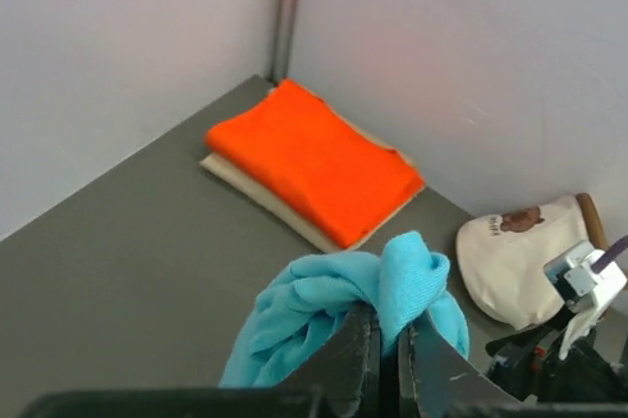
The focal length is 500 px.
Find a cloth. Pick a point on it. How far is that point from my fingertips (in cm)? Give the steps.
Where the fingertips would meet: at (390, 303), depth ≈ 14.9 cm
Cloth: at (343, 180), depth ≈ 67.3 cm
Ahead = object depth - fingertip depth = 67.3 - 14.9 = 52.4 cm
Right of the fingertips ≈ -6.1 cm
Down from the fingertips ≈ -9.7 cm
Distance = √(ahead² + right² + down²) = √(52.4² + (-6.1)² + (-9.7)²) = 53.6 cm
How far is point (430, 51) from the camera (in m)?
0.684
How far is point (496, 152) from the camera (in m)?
0.731
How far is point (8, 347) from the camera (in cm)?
49.6
